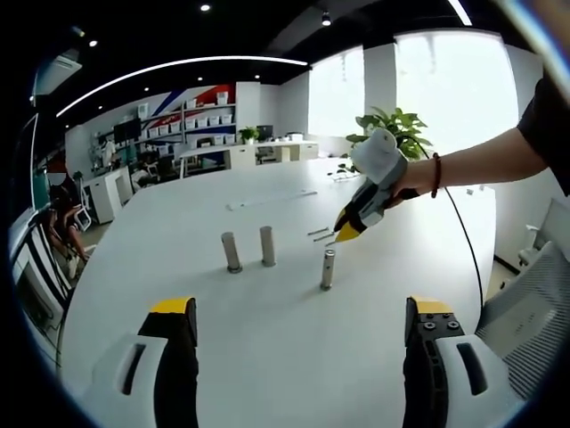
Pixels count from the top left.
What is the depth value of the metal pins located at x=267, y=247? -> About 11.2 in from the camera.
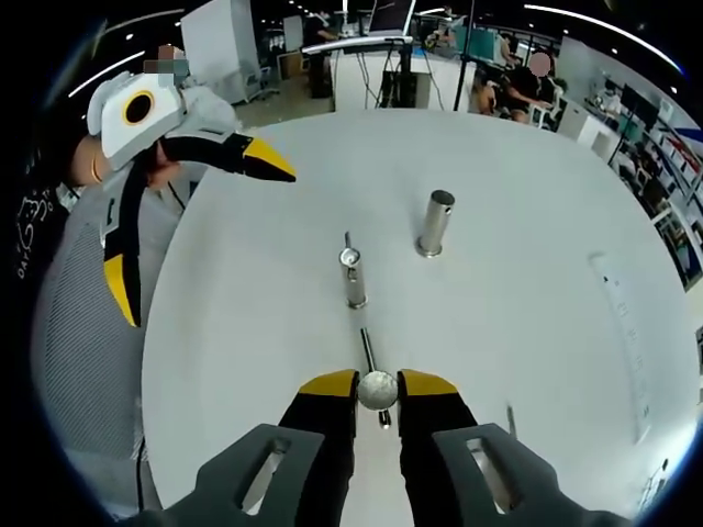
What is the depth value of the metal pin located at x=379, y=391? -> About 3.7 in from the camera.
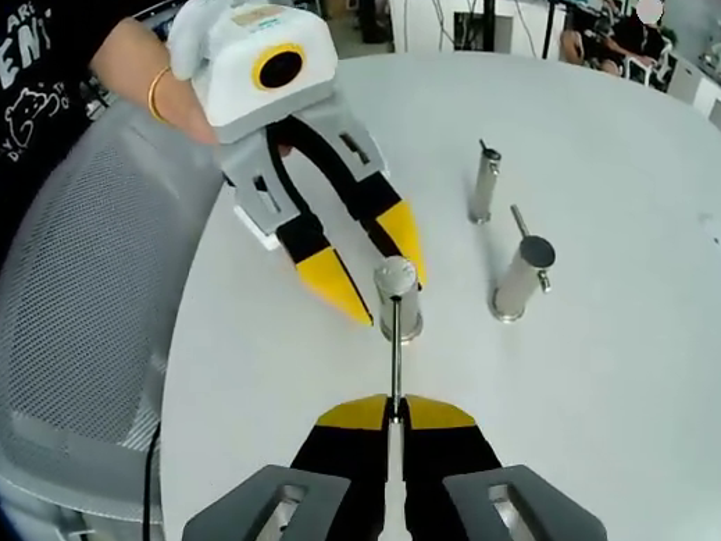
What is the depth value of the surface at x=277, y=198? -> About 5.8 in from the camera.
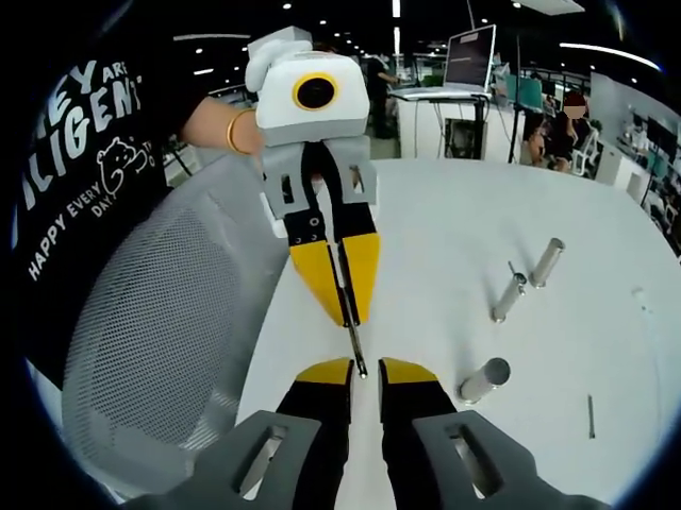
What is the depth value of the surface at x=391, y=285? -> About 9.8 in from the camera.
